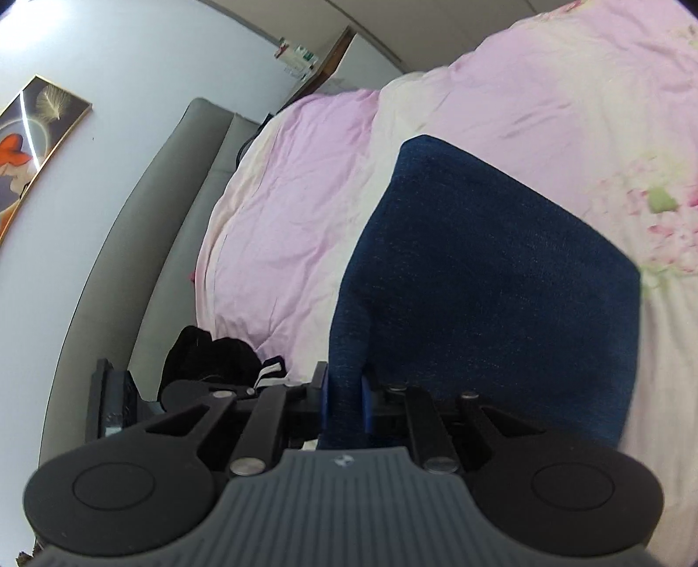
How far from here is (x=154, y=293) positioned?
0.873 metres

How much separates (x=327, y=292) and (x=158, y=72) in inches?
55.26

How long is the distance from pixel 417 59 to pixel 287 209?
145.5 centimetres

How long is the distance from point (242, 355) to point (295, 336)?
0.358ft

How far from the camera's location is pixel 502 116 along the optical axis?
45.5 centimetres

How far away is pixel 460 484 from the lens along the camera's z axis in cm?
4.8

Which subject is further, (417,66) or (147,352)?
(417,66)

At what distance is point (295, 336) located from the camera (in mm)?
629

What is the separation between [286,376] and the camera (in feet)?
1.938

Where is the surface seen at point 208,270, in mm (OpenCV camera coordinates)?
(-389, -37, 852)

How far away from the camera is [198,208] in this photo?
3.245ft

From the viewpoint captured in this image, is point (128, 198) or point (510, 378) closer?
point (510, 378)

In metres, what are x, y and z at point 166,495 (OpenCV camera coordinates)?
(-0.032, 0.037, 0.042)

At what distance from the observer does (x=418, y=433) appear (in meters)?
0.069

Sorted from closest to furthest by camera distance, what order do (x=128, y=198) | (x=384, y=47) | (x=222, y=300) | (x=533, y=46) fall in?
(x=533, y=46)
(x=222, y=300)
(x=128, y=198)
(x=384, y=47)

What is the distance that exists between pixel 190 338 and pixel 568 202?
0.699 metres

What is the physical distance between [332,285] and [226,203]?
0.504 metres

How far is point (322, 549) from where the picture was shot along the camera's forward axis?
35mm

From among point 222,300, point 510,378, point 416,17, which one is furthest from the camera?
point 416,17

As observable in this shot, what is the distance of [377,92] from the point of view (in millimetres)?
847

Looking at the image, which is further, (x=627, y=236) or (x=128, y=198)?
(x=128, y=198)

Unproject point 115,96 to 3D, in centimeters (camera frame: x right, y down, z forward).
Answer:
(-98.6, -80.2, 95.2)

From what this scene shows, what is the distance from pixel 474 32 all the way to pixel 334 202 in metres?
1.449
